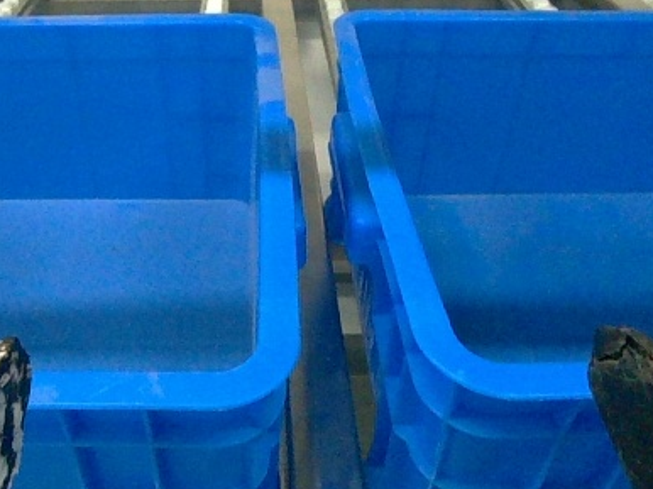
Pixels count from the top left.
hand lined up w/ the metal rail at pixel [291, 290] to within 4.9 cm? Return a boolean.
false
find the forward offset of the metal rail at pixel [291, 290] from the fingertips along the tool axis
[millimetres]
133 mm
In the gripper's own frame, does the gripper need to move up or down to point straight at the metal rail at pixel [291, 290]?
down
